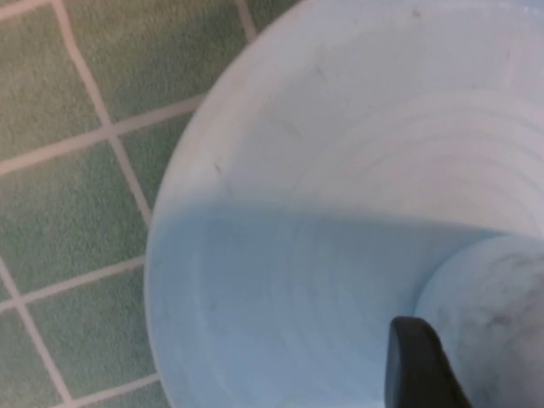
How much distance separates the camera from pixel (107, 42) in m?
0.190 meters
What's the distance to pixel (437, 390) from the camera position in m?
0.084 meters
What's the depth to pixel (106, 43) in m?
0.190 meters
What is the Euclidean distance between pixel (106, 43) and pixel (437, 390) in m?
0.155 meters
